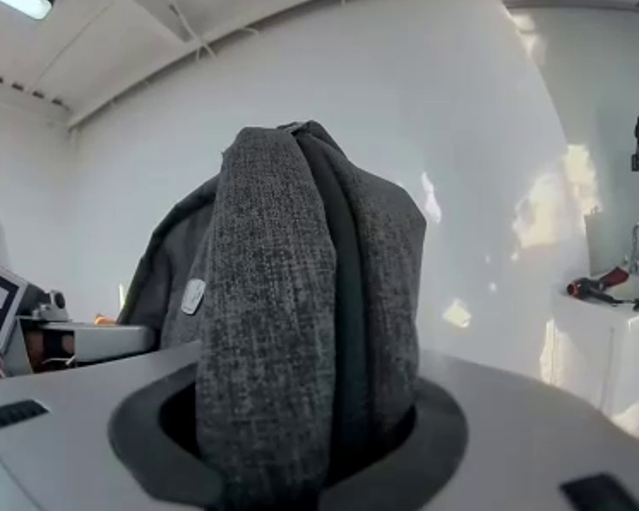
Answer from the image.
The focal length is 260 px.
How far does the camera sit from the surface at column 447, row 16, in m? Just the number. 1.012
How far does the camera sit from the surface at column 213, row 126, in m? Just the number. 1.425
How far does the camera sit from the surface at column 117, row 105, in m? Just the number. 1.714
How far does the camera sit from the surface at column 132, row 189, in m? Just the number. 1.638
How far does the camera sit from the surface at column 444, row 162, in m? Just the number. 1.104
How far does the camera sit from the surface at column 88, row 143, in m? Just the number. 1.835
